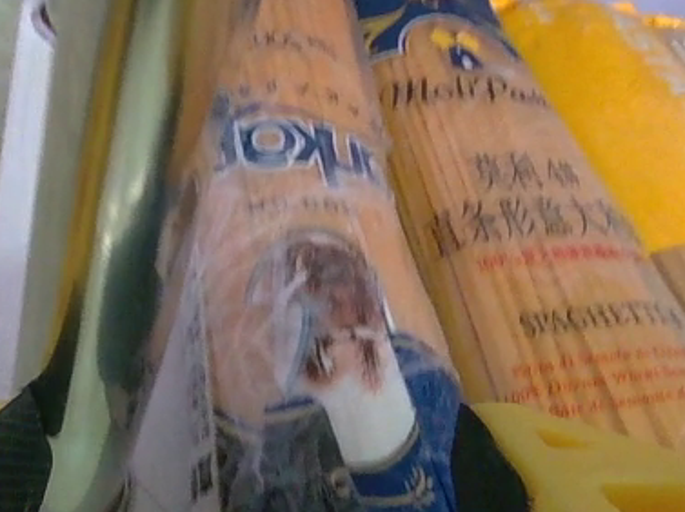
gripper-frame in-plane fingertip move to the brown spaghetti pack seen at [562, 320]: right 7.8 cm / down 4.7 cm
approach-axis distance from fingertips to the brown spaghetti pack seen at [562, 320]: 6.9 cm
